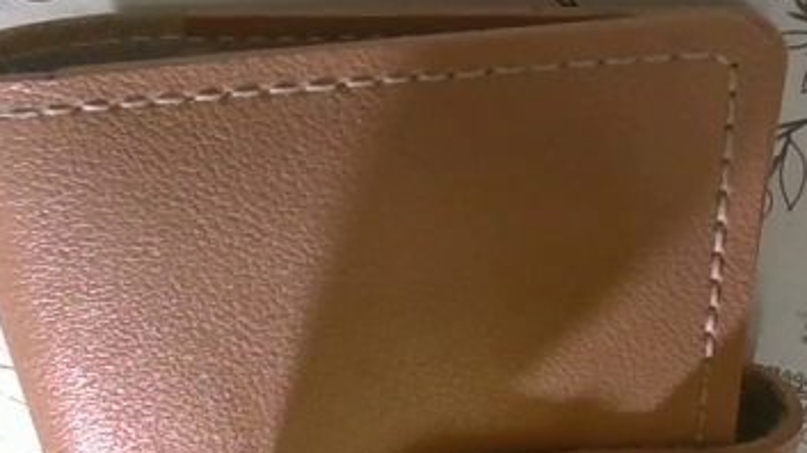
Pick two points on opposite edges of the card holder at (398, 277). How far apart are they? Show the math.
Physical span ≈ 7.9 cm
Opposite edges: (24, 384), (782, 384)
Span in pixels = 782 - 24 = 758 px
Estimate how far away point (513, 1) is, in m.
0.09
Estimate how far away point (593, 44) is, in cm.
7.2
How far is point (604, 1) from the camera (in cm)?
8.7
